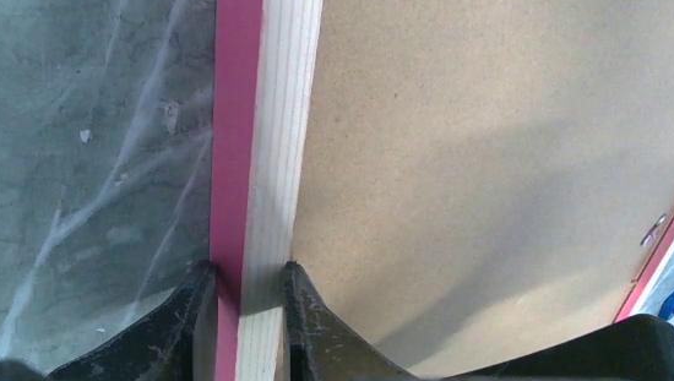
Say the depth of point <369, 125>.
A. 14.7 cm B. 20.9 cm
A.
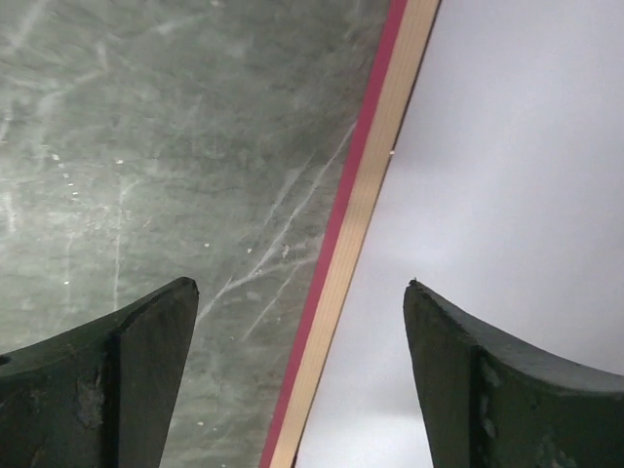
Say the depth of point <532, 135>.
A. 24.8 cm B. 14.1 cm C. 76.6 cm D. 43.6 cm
A.
